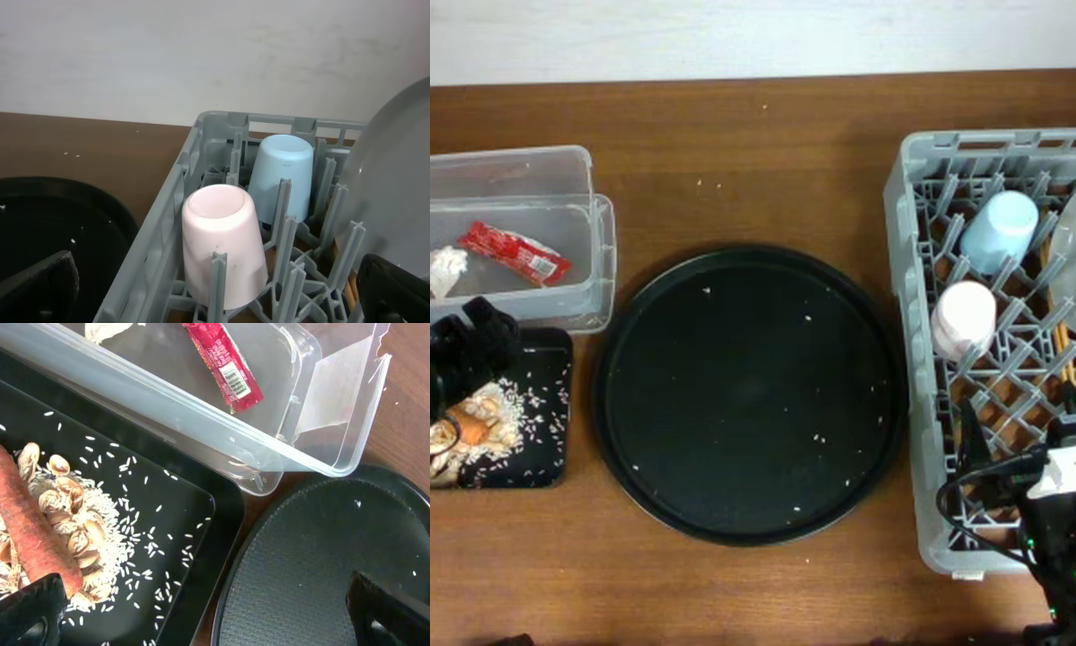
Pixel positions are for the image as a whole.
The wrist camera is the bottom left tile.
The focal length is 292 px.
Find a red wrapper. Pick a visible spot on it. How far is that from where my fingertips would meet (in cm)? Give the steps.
Where the fingertips would meet: at (206, 588), depth: about 9.5 cm
Red wrapper: at (223, 363), depth: about 26.7 cm
Forward = object depth - fingertip depth = 26.7 - 9.5 = 17.2 cm
Right of the fingertips: about 1.4 cm
Down from the fingertips: about -14.5 cm
Distance = sqrt(forward^2 + right^2 + down^2) = sqrt(17.2^2 + 1.4^2 + (-14.5)^2) = 22.5 cm
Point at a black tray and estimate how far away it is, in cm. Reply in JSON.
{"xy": [190, 503], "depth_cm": 26.5}
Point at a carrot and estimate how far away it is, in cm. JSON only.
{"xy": [24, 517], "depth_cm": 19.4}
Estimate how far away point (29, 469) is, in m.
0.214
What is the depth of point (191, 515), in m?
0.264
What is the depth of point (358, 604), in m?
0.089
